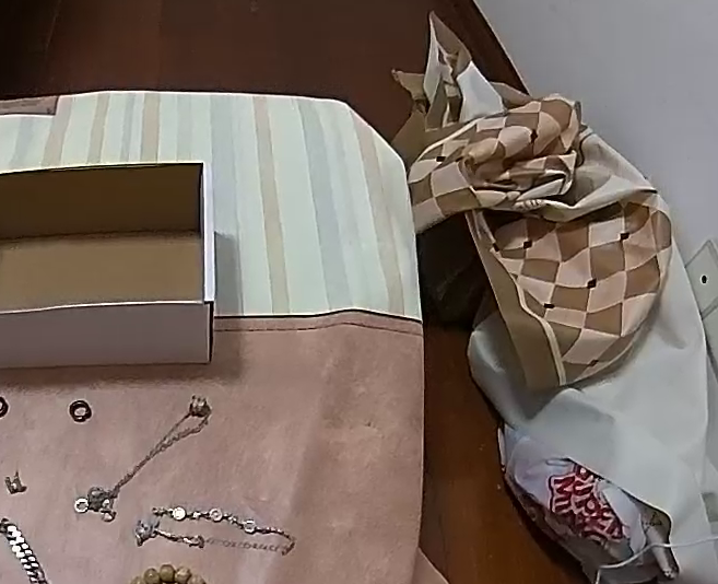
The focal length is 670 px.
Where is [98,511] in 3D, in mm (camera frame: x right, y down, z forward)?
(-155, 128, 365)

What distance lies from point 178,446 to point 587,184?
73.3 cm

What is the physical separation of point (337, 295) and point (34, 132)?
30.8cm

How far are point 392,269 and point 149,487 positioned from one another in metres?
0.243

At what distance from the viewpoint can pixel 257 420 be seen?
422 mm

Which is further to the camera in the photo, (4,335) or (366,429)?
(366,429)

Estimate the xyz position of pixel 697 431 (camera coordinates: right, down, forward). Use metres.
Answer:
(0.441, 0.153, 0.779)

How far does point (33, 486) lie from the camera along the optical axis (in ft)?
1.196

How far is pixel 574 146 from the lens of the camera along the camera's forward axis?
0.949 metres

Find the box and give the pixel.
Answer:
(82, 288)

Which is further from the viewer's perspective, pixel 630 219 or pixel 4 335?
pixel 630 219

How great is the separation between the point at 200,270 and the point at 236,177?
0.103m

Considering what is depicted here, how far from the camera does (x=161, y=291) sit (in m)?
0.463

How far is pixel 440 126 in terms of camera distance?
3.399 ft

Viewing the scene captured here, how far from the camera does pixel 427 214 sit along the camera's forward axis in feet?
2.824

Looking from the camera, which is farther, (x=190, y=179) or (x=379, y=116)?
(x=379, y=116)

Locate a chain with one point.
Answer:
(6, 577)

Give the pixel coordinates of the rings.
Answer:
(79, 410)

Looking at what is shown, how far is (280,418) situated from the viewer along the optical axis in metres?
0.426

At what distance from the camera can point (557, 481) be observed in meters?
0.786
